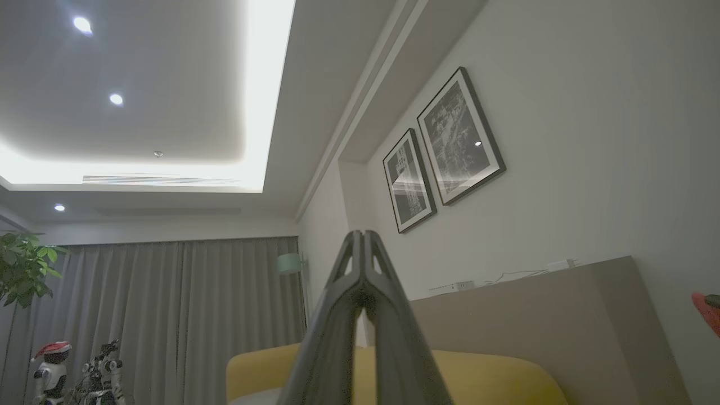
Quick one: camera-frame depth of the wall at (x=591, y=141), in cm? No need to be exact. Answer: 93 centimeters.
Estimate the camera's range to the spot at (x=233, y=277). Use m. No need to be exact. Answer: 3.56 meters.
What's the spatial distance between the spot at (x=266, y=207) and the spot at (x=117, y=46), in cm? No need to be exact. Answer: 226 centimeters.
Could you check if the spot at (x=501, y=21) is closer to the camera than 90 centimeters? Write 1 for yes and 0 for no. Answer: 0
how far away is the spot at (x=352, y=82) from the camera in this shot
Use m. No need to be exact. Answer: 1.98 meters.
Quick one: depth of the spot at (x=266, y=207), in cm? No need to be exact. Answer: 364 centimeters.
